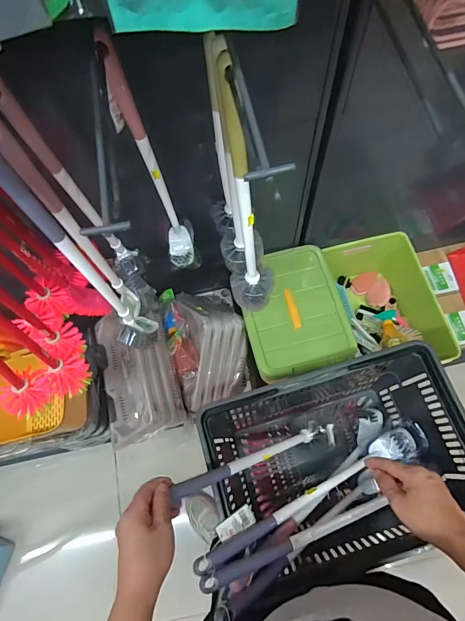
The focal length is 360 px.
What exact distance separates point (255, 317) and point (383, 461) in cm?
54.0

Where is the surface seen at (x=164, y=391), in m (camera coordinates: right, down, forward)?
(-0.188, 0.222, 1.004)

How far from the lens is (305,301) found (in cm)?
105.0

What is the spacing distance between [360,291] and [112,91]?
106.2cm

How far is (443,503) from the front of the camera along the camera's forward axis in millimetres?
465

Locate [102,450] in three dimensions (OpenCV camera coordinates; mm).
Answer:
(-565, 604, 1577)

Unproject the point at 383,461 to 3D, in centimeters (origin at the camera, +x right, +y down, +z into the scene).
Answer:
(22.7, 22.7, 54.9)

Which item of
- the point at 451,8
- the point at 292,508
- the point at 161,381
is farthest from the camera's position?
the point at 161,381

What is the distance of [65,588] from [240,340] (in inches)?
51.20

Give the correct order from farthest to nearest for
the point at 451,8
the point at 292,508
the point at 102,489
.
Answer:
the point at 102,489
the point at 292,508
the point at 451,8

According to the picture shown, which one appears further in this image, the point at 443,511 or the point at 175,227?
the point at 175,227

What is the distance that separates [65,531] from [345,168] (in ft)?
5.801

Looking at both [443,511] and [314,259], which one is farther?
[314,259]

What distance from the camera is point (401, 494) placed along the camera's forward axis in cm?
49.9

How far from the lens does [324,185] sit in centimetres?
134.8

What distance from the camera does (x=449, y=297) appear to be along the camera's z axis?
50.77 inches

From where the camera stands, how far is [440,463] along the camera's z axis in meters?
0.732

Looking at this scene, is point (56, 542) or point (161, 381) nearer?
point (161, 381)

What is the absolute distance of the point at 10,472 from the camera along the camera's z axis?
1442 millimetres

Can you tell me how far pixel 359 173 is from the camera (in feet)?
4.338

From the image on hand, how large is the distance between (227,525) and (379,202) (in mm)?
1182

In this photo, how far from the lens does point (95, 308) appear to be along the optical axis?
0.858 m

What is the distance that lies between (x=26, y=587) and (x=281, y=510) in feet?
4.279
